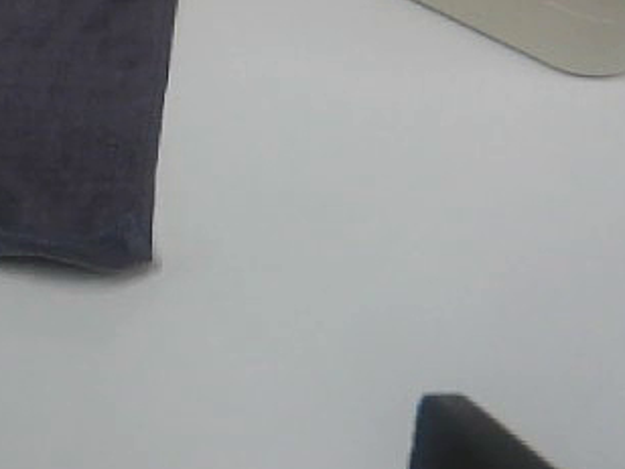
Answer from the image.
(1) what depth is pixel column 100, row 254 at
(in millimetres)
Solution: 431 mm
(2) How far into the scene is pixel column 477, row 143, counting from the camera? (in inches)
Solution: 19.9 in
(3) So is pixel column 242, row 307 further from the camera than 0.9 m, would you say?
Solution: no
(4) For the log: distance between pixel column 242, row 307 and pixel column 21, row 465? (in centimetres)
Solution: 11.3 cm
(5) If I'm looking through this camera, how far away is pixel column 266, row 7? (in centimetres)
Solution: 56.1 cm
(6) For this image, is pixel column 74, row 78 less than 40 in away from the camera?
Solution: yes
